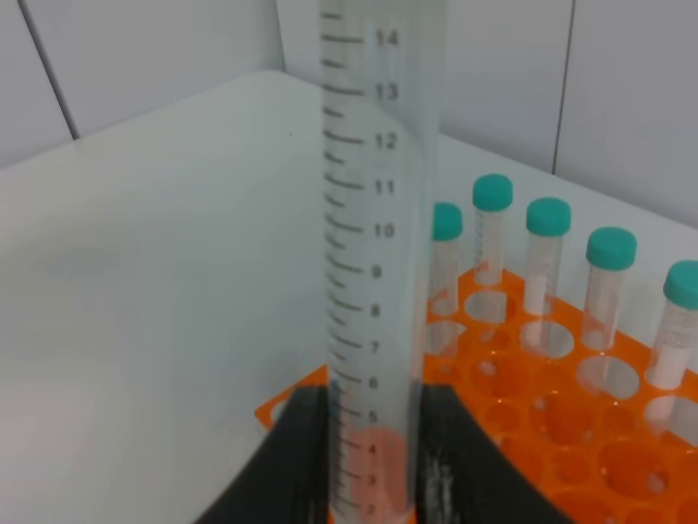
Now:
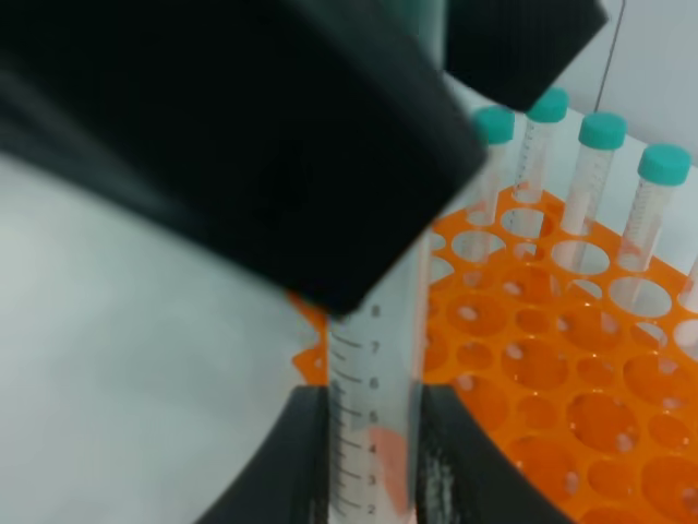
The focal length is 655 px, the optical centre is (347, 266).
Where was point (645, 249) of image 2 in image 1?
[607, 324]
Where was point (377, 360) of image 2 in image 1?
moved
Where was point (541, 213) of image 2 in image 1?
[503, 294]
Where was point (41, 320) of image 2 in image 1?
[16, 457]
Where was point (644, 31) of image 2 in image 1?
[589, 88]
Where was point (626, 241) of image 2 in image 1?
[588, 317]
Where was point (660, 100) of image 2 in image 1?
[614, 153]
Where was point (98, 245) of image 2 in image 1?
[70, 367]
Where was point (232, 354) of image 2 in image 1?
[210, 473]
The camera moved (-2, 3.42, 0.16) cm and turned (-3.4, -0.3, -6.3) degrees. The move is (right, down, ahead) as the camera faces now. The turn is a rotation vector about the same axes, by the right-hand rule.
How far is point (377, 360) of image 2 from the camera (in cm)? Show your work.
Same point in image 1: it moved, so can't triangulate
Estimated depth ≈ 10.7 cm
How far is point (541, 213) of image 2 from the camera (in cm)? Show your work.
Same point in image 1: (503, 294)
Lens distortion: small
Without the rotation = (503, 294) rotated by (3.4, 0.3, 6.3) degrees = (504, 272)
Disparity in y = 272 − 213 = 59 px
Pixels from centre = 272 − 266 = 6 px
Depth = (focal length × move down − pixels from centre × move ahead) / disparity = (655 × 3.42 − 6 × 0.16) / 59 = (2240.1 − 0.96) / 59 = 2239.14 / 59 = 38.0 cm
